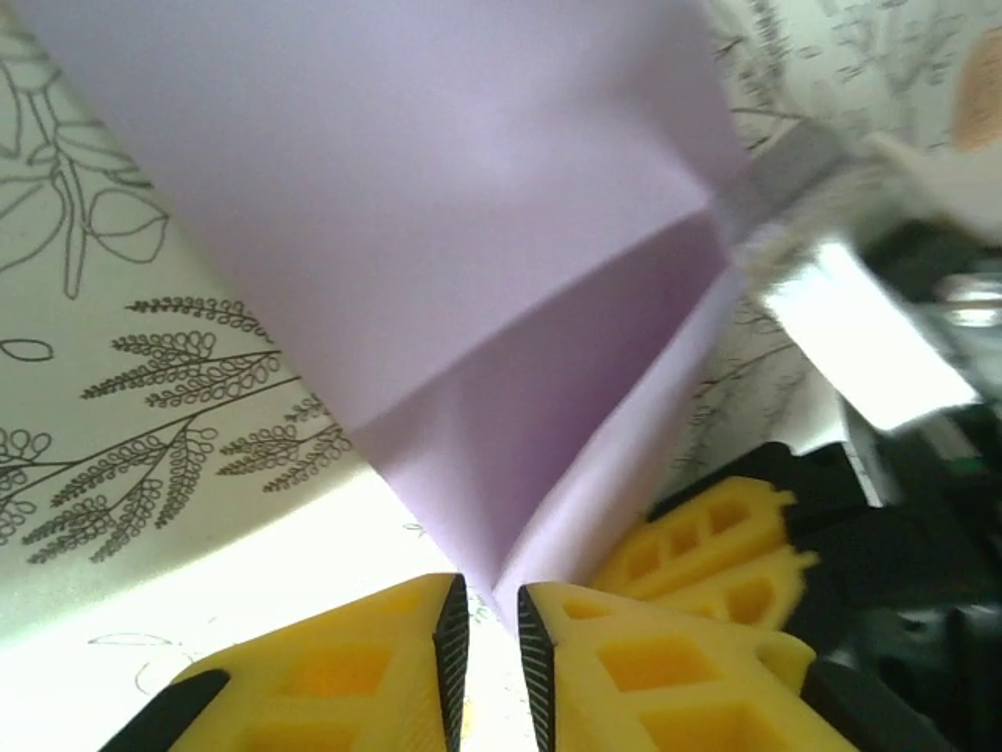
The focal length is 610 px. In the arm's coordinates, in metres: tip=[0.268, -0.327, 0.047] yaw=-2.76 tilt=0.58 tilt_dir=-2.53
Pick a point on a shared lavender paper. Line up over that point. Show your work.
Shared lavender paper: pixel (450, 196)
Where the gripper would land: (427, 508)
Offset right in the image ≈ 0.008 m
Offset up in the image ≈ 0.059 m
Image right, in the arm's axes = (cos(yaw), sin(yaw)) = (cos(-2.76), sin(-2.76)) = (-0.928, -0.372)
Image up, in the arm's axes = (-sin(yaw), cos(yaw)) = (0.372, -0.928)
Move = offset right · image right + offset up · image up = 0.008 · (-0.928, -0.372) + 0.059 · (0.372, -0.928) = (0.015, -0.058) m
New position = tip + move = (0.268, -0.327) + (0.015, -0.058) = (0.283, -0.385) m
Distance to move = √(0.015² + (-0.058)²) = 0.060 m
Lined up before moving (within 0.02 m)? 0.060 ≥ 0.02, so no
